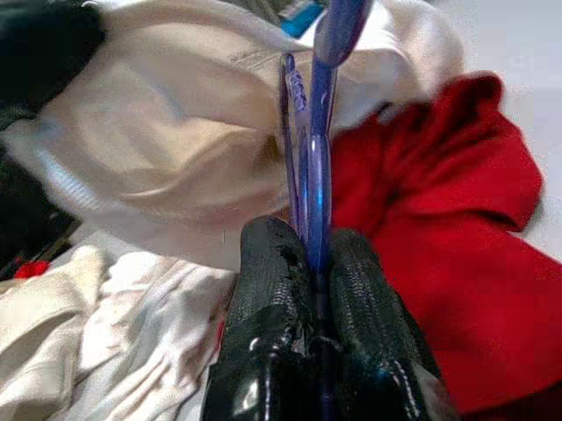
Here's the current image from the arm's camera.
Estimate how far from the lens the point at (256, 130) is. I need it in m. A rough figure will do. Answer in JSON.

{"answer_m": 0.19}

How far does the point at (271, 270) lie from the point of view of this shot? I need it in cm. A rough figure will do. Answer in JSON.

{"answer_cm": 7}

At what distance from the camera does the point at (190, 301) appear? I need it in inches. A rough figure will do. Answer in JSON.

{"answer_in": 11}

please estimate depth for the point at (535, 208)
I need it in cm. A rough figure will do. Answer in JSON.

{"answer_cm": 19}

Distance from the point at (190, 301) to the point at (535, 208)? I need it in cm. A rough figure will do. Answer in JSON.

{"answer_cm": 24}

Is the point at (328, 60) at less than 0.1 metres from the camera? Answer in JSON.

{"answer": true}

